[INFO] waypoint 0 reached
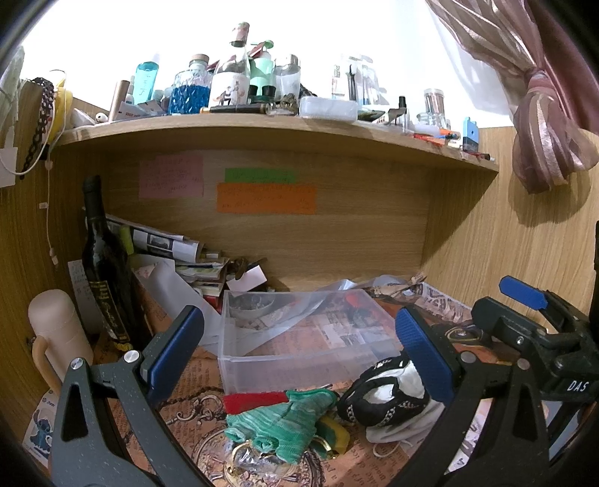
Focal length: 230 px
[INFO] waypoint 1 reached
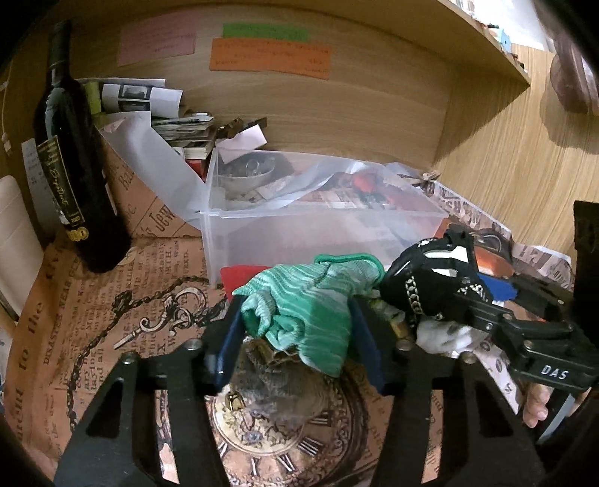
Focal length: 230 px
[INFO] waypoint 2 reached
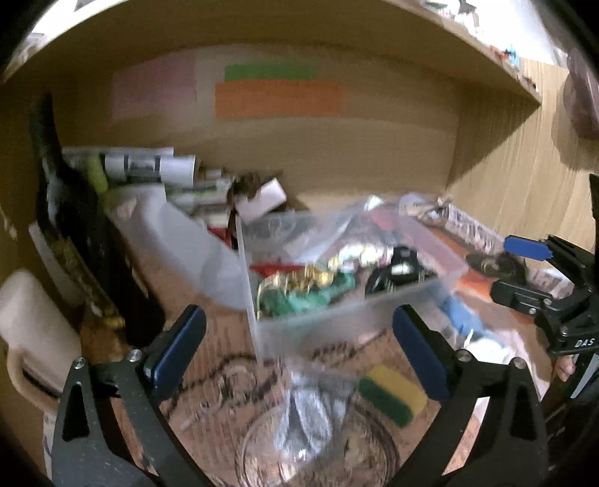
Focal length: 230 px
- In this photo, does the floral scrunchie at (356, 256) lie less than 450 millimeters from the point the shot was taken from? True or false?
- True.
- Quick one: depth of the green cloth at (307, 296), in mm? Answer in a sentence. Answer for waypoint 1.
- The camera depth at the green cloth at (307, 296) is 106 millimeters.
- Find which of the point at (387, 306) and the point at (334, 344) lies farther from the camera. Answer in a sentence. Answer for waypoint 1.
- Seen from the camera, of the point at (387, 306) and the point at (334, 344) the further one is the point at (387, 306).
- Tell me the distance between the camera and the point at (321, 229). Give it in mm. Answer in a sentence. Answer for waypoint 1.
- The point at (321, 229) is at a depth of 186 millimeters.
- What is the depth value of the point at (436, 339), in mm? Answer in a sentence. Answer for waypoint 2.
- The camera depth at the point at (436, 339) is 71 millimeters.
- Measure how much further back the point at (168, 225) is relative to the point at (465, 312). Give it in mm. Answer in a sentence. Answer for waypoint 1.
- The distance from the camera to the point at (168, 225) exceeds that to the point at (465, 312) by 100 millimeters.
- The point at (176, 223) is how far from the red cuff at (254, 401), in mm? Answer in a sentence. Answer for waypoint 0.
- The estimated distance from the point at (176, 223) to the red cuff at (254, 401) is 371 millimeters.
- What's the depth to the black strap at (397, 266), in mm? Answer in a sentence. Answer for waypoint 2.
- The black strap at (397, 266) lies at roughly 244 millimeters from the camera.
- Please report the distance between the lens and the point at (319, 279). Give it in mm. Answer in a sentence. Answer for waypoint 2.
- From the lens, the point at (319, 279) is about 220 millimeters away.
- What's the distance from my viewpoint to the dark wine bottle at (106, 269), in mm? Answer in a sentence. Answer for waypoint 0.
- The z-distance from the camera to the dark wine bottle at (106, 269) is 213 millimeters.
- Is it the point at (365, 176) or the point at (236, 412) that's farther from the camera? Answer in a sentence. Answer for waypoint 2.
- Of the point at (365, 176) and the point at (236, 412), the more distant from the viewpoint is the point at (365, 176).
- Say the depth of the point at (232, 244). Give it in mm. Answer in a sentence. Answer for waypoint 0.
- Looking through the camera, the point at (232, 244) is about 468 millimeters away.
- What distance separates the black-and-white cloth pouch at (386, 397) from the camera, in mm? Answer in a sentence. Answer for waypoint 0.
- The black-and-white cloth pouch at (386, 397) is at a depth of 172 millimeters.
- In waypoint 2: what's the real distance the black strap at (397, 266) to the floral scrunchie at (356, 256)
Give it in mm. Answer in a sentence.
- The black strap at (397, 266) and the floral scrunchie at (356, 256) are 50 millimeters apart.
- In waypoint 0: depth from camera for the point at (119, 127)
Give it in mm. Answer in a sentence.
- The camera is separated from the point at (119, 127) by 182 millimeters.
